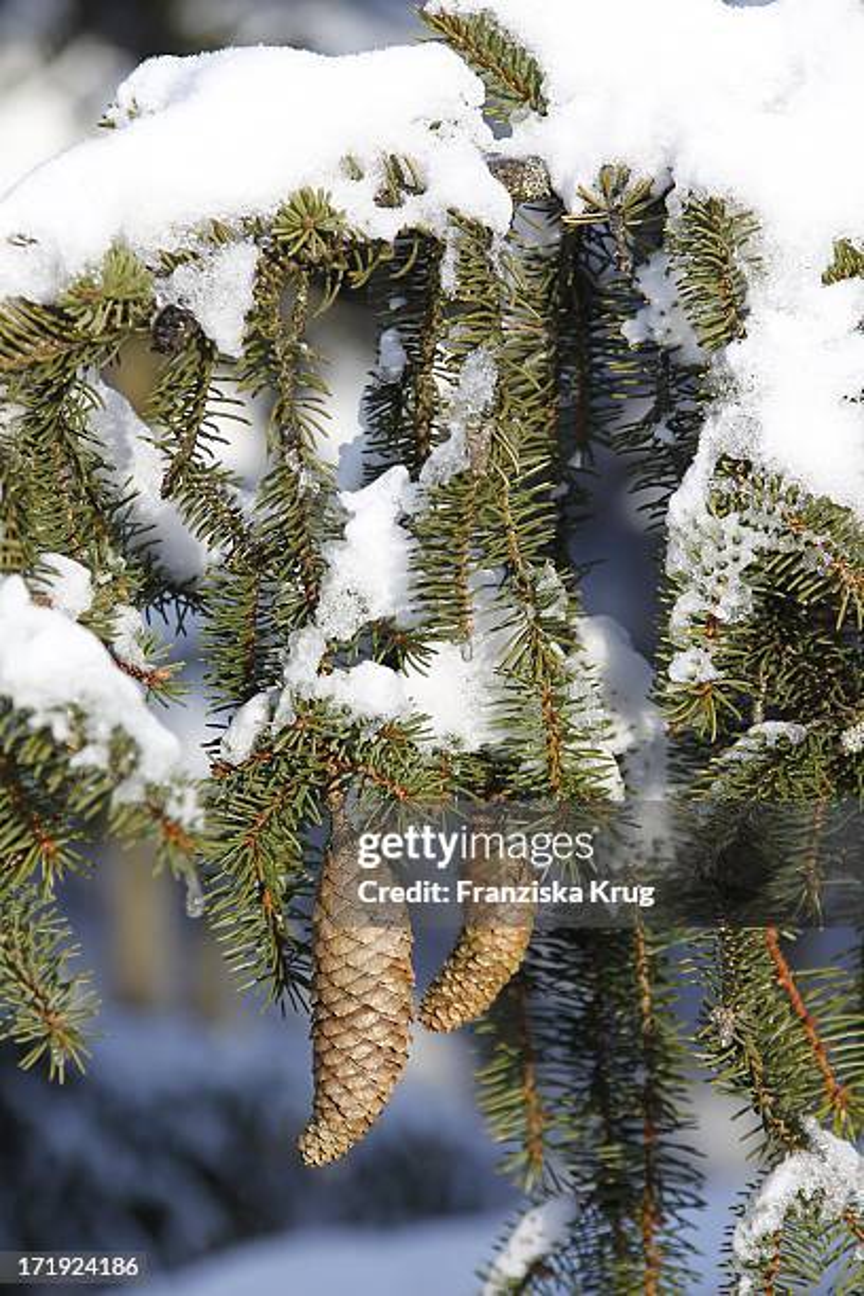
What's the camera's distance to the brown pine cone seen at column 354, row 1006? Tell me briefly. Close to 79.9 centimeters.
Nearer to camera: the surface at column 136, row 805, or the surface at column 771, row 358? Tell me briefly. The surface at column 136, row 805 is nearer the lens.
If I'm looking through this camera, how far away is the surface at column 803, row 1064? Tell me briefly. Roughly 83.8 centimeters.
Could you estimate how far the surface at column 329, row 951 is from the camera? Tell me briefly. It's roughly 80.2 centimeters from the lens.
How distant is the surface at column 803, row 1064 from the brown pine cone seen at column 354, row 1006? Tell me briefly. approx 17.6 centimeters
